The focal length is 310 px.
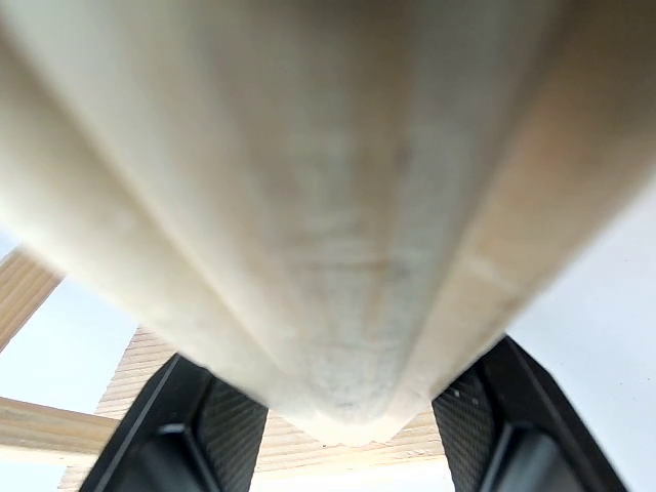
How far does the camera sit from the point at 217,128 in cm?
4.5

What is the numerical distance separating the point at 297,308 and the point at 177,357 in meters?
0.024

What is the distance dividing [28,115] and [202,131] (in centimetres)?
2.8

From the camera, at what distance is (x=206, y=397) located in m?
0.050

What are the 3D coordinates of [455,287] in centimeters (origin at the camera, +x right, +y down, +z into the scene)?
(2.0, 0.4, 5.2)

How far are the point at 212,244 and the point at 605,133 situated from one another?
2.67 inches

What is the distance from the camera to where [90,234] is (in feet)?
0.168

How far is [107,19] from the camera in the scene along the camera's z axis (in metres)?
0.042

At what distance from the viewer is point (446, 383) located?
64 mm

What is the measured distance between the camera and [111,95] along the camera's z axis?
4.5 centimetres

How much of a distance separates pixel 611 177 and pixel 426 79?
0.180 ft

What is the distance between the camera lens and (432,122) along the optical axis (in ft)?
0.144

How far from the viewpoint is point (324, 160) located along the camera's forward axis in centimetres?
4.5

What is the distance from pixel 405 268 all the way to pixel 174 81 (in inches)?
1.70

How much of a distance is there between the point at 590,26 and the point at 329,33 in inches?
1.45

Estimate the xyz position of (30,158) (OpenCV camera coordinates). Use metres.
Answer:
(-0.048, -0.017, 0.048)

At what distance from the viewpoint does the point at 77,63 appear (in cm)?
4.4

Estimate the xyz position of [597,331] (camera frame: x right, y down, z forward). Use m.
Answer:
(0.179, 0.045, 0.216)
